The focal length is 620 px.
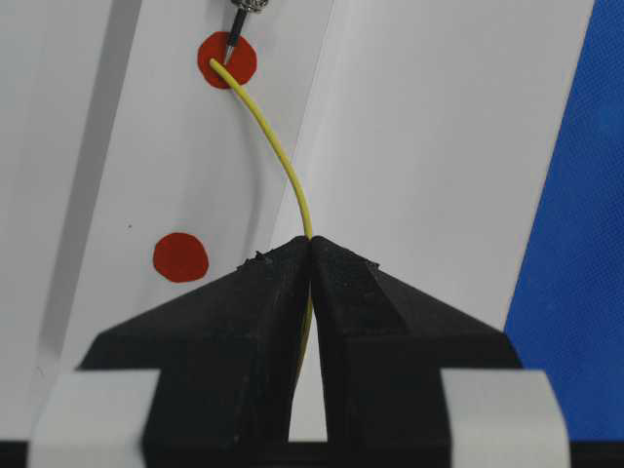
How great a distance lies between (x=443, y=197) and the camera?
21.6 centimetres

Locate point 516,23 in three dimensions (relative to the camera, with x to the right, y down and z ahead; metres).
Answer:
(0.073, -0.070, 0.211)

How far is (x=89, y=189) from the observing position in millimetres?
206

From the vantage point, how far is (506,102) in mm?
213

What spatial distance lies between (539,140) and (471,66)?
0.116 feet

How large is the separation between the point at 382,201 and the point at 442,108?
38 millimetres

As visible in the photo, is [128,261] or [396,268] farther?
[396,268]

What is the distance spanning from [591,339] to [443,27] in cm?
12.7

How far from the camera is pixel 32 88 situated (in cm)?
20.1

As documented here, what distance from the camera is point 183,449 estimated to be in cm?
6.1

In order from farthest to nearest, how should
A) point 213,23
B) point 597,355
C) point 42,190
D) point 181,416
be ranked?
point 597,355
point 42,190
point 213,23
point 181,416

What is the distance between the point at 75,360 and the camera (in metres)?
0.196

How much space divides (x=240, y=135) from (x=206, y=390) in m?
0.130

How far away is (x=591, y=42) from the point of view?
0.217 m

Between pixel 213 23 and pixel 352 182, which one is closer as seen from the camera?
pixel 213 23

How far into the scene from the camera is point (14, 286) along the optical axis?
8.22 inches

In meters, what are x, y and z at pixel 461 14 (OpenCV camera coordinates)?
(0.054, -0.073, 0.209)

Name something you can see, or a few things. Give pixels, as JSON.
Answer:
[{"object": "thin yellow solder wire", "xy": [281, 156]}]
